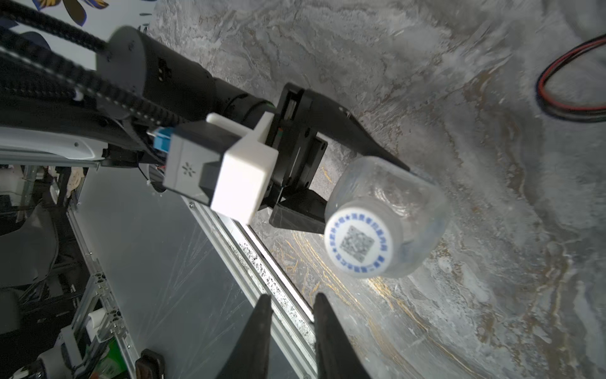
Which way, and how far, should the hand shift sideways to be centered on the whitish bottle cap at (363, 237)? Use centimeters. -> 2.8 centimeters to the right
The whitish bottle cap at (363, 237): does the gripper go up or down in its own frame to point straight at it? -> up
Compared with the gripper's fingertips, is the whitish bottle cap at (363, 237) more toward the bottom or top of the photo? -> top
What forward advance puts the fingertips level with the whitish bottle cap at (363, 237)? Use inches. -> 0.3 inches
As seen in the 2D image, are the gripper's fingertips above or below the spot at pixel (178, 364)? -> above
